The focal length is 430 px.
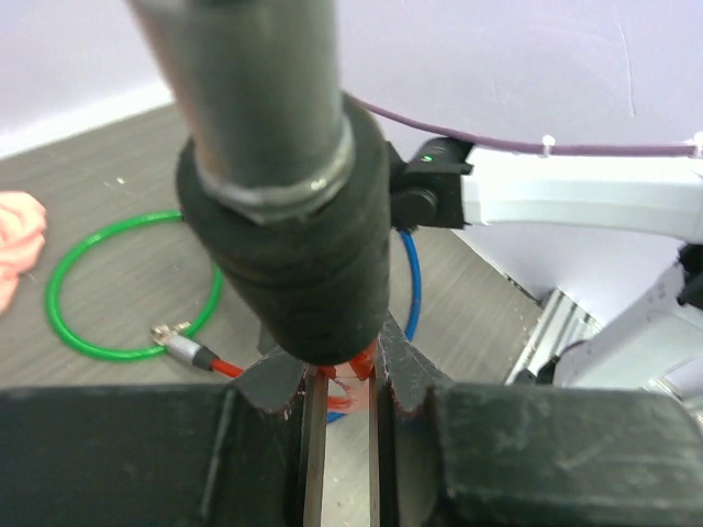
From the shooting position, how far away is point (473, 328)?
0.68 m

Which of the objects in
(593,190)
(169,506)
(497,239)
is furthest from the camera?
(497,239)

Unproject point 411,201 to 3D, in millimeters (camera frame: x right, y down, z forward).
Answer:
(50, -53, 360)

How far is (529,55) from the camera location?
0.62m

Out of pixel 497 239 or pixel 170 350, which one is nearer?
pixel 170 350

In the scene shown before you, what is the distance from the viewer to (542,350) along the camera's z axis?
708mm

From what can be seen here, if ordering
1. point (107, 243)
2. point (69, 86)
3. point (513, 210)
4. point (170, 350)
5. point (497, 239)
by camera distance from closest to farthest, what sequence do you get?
1. point (513, 210)
2. point (170, 350)
3. point (107, 243)
4. point (69, 86)
5. point (497, 239)

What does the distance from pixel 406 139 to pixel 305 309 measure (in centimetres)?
80.0

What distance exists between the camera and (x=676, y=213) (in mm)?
292

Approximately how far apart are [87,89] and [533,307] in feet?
2.60

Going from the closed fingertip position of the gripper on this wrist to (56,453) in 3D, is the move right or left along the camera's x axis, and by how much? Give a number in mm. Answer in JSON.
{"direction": "left", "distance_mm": 20}

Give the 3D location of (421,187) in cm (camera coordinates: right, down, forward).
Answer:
(5.8, -6.6, 36.3)

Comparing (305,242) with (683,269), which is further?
(683,269)

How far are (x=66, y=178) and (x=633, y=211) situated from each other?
658 millimetres

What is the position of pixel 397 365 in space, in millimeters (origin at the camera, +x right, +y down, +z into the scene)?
(10, 21, 92)

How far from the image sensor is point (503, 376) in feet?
2.14

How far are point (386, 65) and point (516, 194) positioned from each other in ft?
1.73

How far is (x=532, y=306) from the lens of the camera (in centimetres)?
75.8

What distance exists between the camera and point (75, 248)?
0.53 meters

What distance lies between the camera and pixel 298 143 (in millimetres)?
48

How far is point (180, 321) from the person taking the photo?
53.1 cm

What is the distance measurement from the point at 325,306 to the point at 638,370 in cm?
45.1

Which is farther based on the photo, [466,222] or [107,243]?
[107,243]

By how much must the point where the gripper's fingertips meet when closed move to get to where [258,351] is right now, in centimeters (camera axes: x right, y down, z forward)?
(-11.5, 9.2, 39.3)

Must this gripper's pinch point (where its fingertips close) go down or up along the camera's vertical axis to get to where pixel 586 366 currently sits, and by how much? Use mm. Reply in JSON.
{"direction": "down", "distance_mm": 89}

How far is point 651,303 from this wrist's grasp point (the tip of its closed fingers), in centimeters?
35.1

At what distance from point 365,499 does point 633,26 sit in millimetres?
664
